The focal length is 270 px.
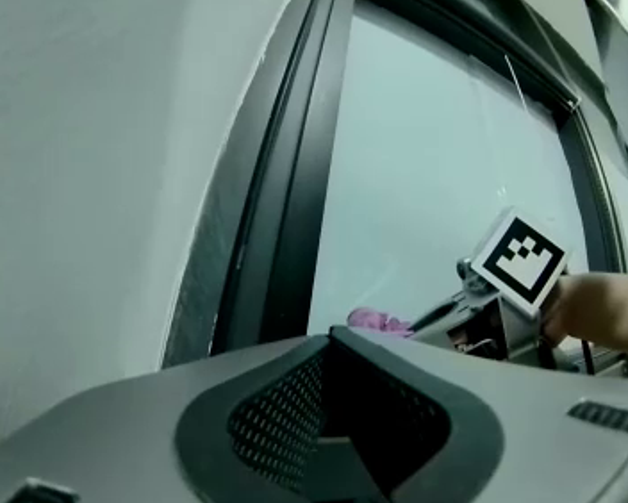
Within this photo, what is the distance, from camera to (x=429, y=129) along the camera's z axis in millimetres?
421

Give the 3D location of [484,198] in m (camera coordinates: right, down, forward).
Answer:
(0.311, -0.088, 0.432)

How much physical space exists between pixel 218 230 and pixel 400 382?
16.0cm

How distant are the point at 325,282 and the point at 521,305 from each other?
199mm

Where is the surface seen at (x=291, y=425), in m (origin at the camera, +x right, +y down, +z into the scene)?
(-0.008, 0.061, 0.089)

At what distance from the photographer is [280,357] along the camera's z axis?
9.3 cm

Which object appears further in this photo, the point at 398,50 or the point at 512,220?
the point at 398,50

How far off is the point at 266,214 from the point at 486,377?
193mm

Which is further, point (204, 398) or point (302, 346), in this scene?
point (302, 346)

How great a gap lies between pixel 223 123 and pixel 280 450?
21.7 centimetres

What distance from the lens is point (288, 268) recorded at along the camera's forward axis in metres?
0.212

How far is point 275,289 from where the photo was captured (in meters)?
0.206

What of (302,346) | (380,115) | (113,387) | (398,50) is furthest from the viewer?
(398,50)

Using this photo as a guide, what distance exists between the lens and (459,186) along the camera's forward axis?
41.6 centimetres

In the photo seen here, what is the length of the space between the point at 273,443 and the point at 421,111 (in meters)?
0.513

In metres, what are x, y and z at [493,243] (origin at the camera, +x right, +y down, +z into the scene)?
(0.144, -0.002, 0.193)

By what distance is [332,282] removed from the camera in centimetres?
31.7

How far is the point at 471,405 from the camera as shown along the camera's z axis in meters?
0.059

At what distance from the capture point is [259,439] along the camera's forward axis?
0.240ft

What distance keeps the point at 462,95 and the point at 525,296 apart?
0.516m

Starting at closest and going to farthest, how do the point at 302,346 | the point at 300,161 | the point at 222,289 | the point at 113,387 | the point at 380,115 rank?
the point at 113,387 → the point at 302,346 → the point at 222,289 → the point at 300,161 → the point at 380,115

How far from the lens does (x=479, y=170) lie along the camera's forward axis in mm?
444

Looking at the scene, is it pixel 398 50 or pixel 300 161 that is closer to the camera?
pixel 300 161
